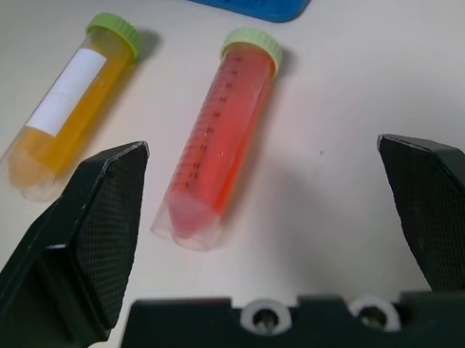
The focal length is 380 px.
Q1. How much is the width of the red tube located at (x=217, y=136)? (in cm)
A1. 2.8 centimeters

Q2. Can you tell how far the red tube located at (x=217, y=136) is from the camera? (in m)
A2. 0.180 meters

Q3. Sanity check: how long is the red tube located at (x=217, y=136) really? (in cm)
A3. 12.0 centimeters

